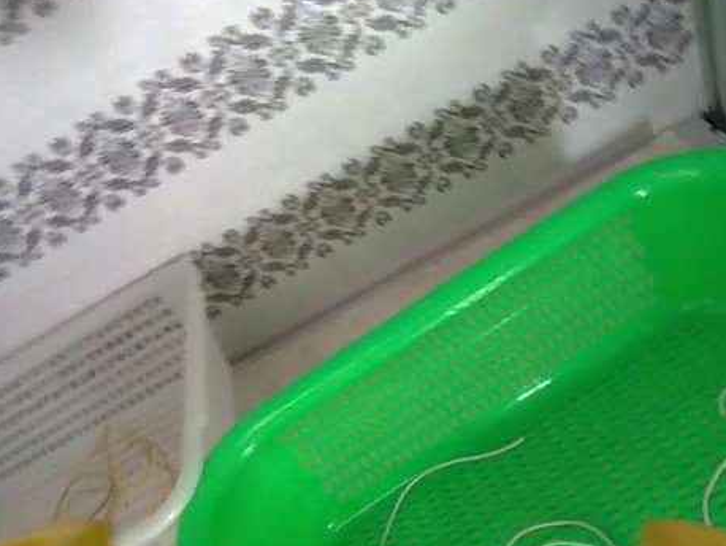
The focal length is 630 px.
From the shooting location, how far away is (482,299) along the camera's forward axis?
0.357m

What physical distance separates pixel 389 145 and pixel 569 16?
16.7cm

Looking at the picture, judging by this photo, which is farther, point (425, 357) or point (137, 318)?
point (137, 318)

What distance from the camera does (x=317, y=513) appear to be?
15.01 inches

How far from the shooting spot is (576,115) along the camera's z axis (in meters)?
0.530

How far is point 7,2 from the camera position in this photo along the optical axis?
0.418 m

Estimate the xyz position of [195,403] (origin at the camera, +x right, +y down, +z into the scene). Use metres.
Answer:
(-0.105, 0.082, 0.387)

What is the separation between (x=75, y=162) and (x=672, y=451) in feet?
1.490

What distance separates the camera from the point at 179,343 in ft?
1.830

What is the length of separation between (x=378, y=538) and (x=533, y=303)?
0.564ft

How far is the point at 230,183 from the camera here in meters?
0.514

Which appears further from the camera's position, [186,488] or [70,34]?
[70,34]

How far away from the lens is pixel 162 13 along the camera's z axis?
437mm

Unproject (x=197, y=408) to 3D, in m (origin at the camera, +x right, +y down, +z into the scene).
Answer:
(-0.103, 0.084, 0.383)

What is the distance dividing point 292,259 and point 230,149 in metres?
0.114

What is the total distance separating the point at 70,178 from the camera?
1.605 feet

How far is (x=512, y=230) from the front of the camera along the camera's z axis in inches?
20.69

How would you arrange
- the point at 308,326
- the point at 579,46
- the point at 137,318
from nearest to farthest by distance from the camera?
the point at 579,46 < the point at 137,318 < the point at 308,326

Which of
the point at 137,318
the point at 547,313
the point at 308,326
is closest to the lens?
the point at 547,313

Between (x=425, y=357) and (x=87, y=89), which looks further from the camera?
(x=87, y=89)

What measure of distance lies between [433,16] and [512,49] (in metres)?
0.070

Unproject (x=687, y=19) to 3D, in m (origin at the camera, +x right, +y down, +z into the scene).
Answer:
(0.256, -0.200, 0.499)

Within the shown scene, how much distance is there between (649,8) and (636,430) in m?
0.334
